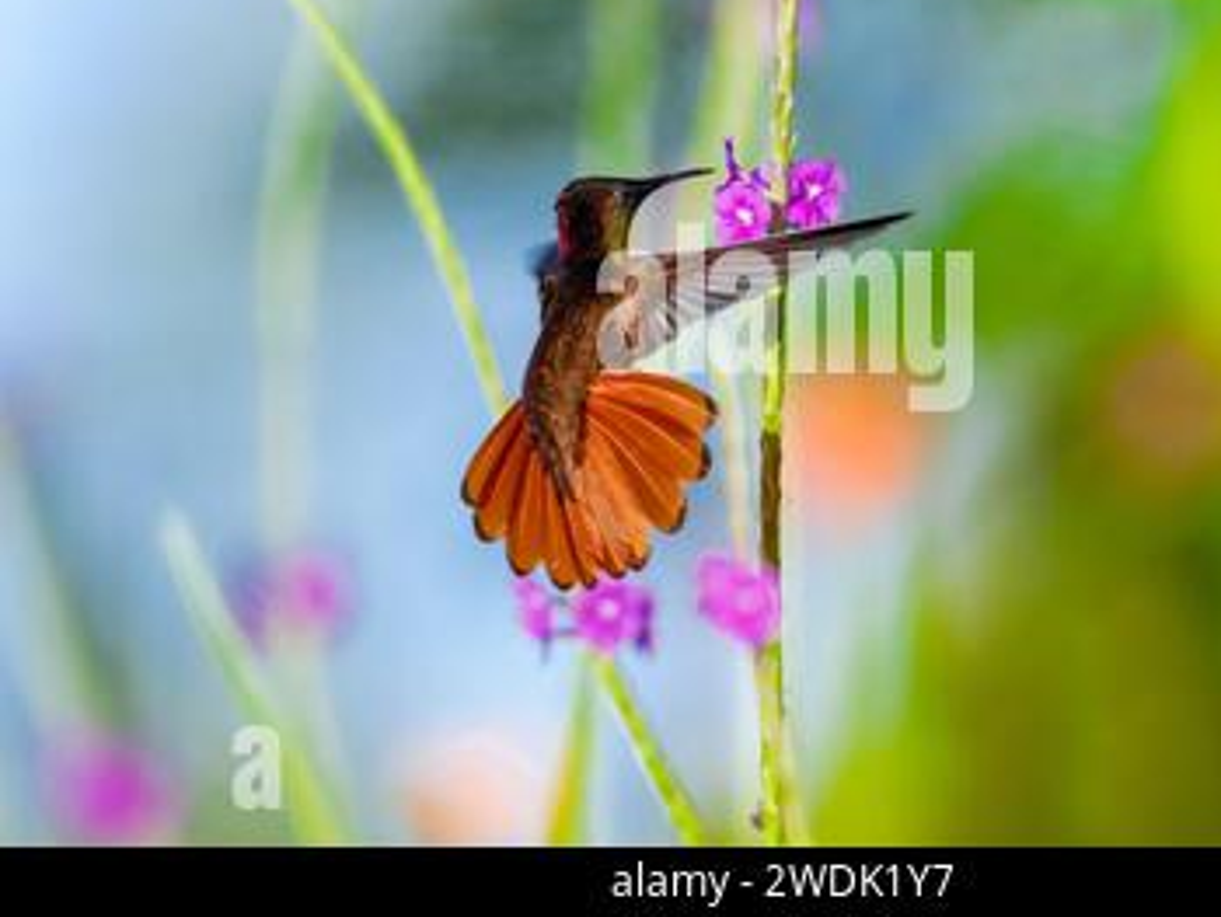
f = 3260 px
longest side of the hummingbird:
78 mm
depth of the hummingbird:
575 mm
